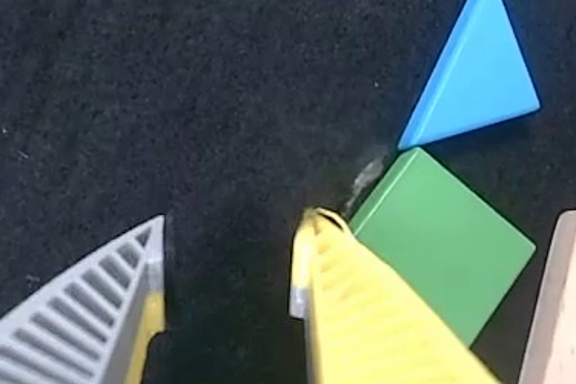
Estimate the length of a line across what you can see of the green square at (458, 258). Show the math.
Real size ≈ 3.5 cm
Endpoints: (376, 187), (503, 297)
Apparent size = sqrt((503 - 376)^2 + (297 - 187)^2) = 168 px
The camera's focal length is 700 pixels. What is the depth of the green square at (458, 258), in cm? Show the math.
Distance = focal length * real size / apparent size = 700 * 3.5 / 168 = 14.6 cm
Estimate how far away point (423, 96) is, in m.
0.159
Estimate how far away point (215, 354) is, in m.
0.146
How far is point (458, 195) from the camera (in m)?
0.150
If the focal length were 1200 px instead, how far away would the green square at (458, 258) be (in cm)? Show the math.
Distance = focal length * real size / apparent size = 1200 * 3.5 / 168 = 25.0 cm
